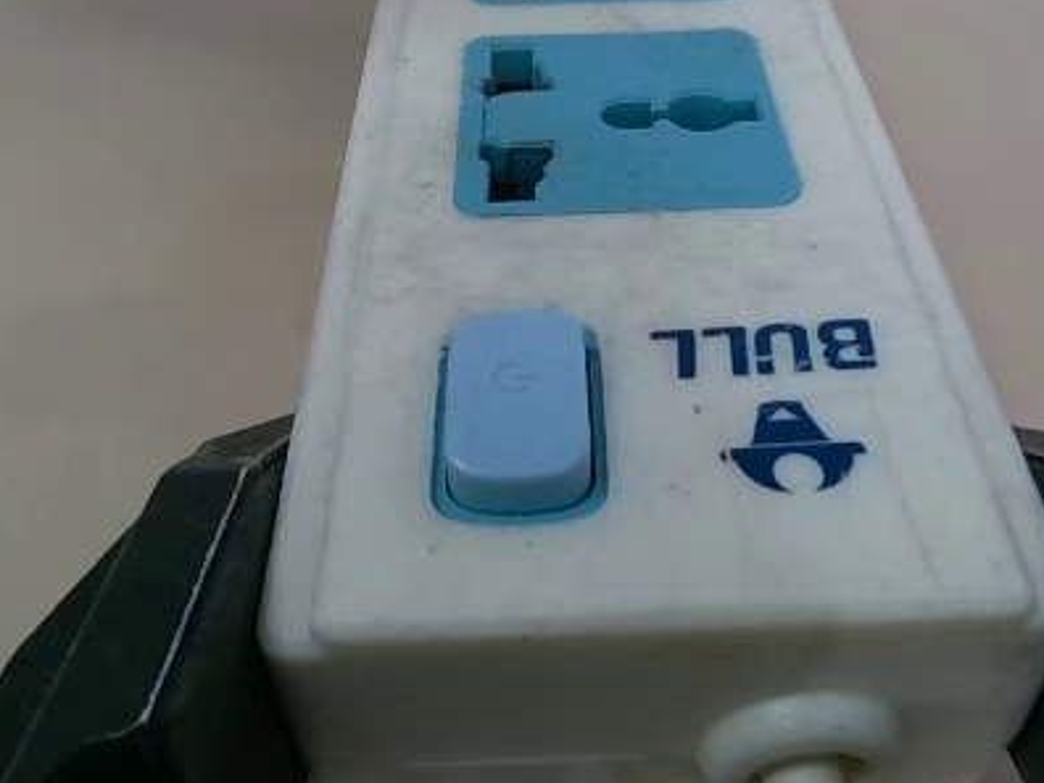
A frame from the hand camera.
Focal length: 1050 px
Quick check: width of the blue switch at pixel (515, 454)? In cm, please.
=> Approximately 1.1 cm.
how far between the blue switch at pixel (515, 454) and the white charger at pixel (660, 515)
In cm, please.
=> Approximately 1.1 cm.
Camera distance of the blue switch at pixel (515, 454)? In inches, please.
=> Approximately 2.8 in.
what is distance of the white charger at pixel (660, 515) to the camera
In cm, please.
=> Approximately 7.1 cm.
